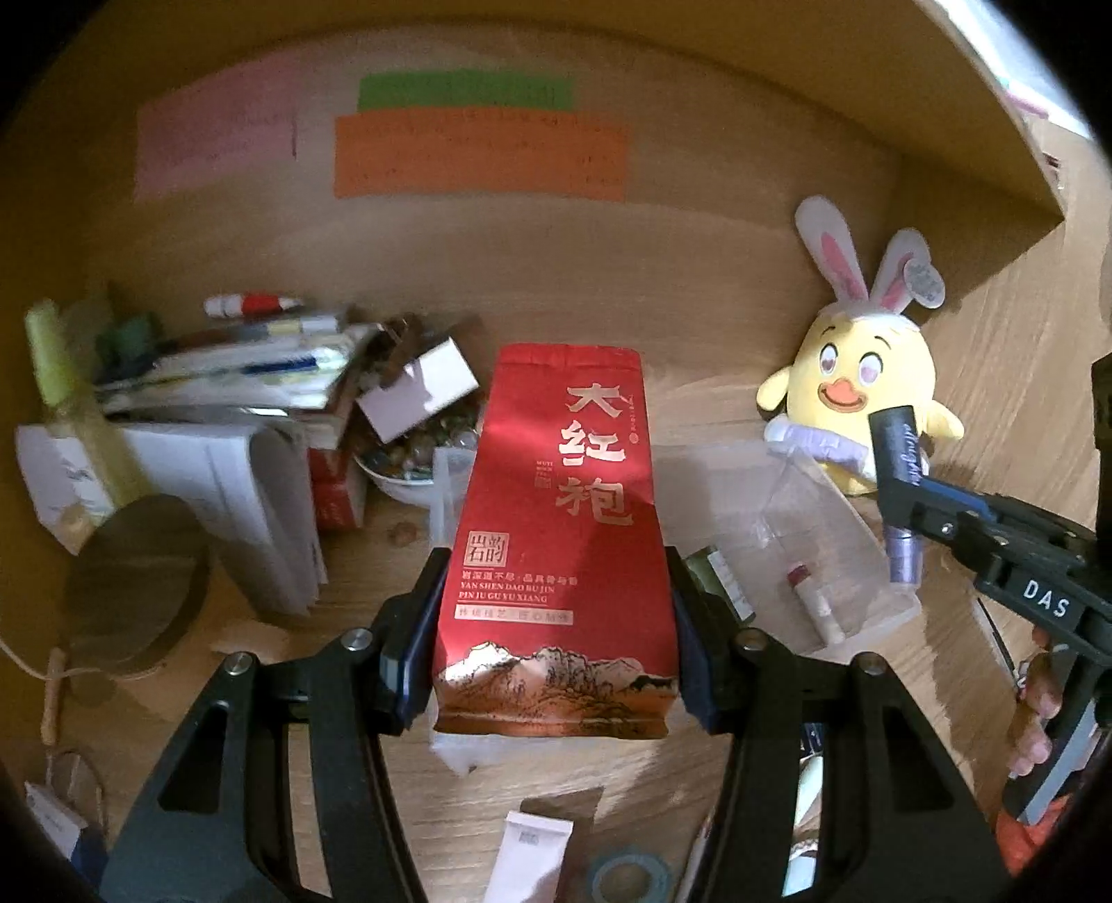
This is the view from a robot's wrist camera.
How far is the red tea pouch from where the picture was taken?
Options: 5.4 cm | 3.5 cm | 8.4 cm | 13.2 cm
Answer:
8.4 cm
How broad is the red tea pouch?
Options: 7.6 cm | 5.1 cm
Answer:
5.1 cm
Tell me how far it is between the plush chick at (862, 358) and the red tea pouch at (557, 625).
Options: 16.8 cm | 8.0 cm | 73.4 cm | 35.1 cm
Answer:
35.1 cm
